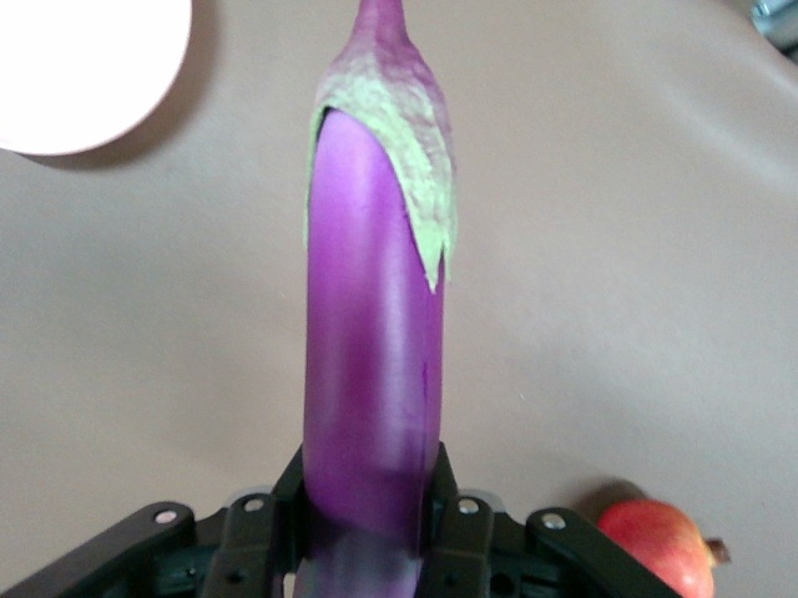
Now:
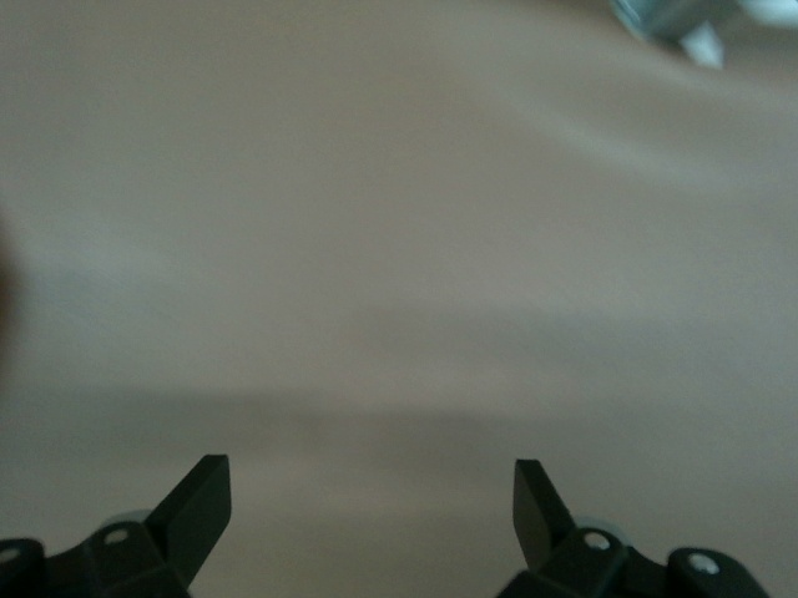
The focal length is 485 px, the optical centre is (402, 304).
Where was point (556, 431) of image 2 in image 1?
[568, 338]
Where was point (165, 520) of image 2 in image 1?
on the gripper
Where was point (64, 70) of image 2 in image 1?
out of view
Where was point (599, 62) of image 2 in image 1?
[723, 55]
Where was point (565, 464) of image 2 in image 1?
[565, 366]
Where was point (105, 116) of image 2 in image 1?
out of view
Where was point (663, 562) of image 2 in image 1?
on the gripper
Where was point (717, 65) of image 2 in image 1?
out of view
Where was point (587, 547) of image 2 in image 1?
on the gripper
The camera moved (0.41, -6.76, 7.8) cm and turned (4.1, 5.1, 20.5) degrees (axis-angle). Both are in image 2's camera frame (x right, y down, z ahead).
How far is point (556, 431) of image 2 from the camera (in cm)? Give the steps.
Same point in image 1: (568, 338)
Lens distortion: small
Corrected for the turn = (568, 338) rotated by (-4.1, -5.1, -20.5) degrees = (530, 319)
Shift in y = 319 − 431 = -112 px
Pixels from centre = 319 − 304 = 15 px
Depth = (focal length × move down − pixels from centre × move ahead) ÷ shift = (485 × (-6.76) − 15 × 7.8) ÷ (-112) = (-3278.6 − 117) ÷ (-112) = -3395.6 ÷ (-112) = 30.3 cm
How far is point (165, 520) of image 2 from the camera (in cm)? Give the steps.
Same point in image 1: it moves with the camera, so can't triangulate
Depth ≈ 11.6 cm
